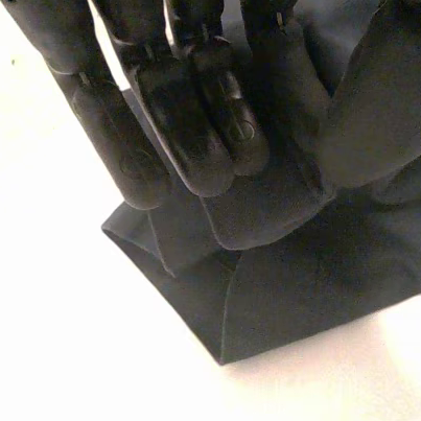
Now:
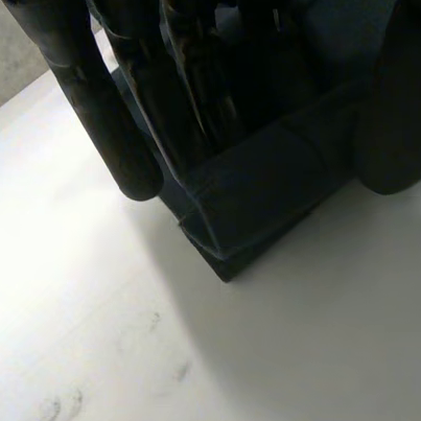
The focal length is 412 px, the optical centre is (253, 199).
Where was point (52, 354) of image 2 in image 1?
out of view
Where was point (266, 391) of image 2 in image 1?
out of view
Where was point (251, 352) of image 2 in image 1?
out of view
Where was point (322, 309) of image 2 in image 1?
out of view
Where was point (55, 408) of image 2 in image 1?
out of view
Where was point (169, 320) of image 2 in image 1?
out of view
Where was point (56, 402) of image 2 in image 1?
out of view
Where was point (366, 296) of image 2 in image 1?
out of view
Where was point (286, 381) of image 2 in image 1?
out of view
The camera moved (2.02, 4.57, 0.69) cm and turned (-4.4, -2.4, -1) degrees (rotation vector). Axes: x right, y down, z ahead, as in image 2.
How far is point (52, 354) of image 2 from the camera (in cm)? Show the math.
In image 1: out of view, so can't triangulate
Estimated depth ≈ 14.7 cm
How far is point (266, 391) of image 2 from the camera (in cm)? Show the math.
In image 1: out of view, so can't triangulate
Estimated depth ≈ 10.4 cm
